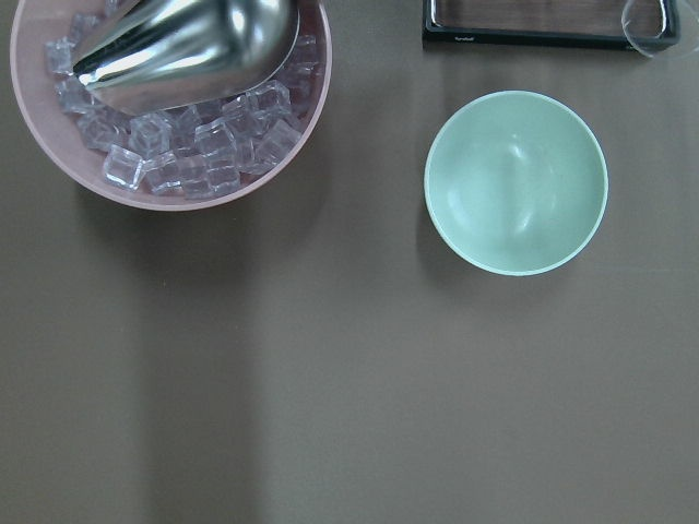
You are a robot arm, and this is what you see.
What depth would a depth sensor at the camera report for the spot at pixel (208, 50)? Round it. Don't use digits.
twelve inches
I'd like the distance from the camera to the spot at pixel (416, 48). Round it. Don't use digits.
seventeen inches
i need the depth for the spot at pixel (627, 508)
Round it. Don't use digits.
sixteen inches
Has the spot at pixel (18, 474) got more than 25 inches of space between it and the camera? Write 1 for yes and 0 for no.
0
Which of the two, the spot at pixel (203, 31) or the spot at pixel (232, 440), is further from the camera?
the spot at pixel (232, 440)
